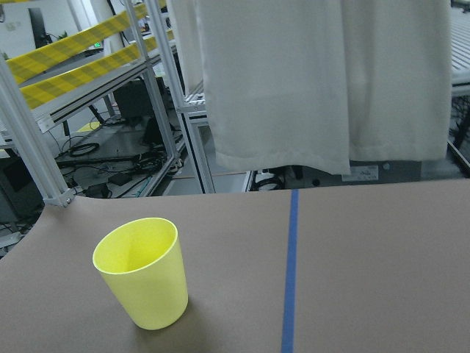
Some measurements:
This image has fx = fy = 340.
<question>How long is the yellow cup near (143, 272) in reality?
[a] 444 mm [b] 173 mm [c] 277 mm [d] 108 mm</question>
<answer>d</answer>
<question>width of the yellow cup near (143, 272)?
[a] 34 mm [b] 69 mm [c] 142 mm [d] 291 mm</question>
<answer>b</answer>
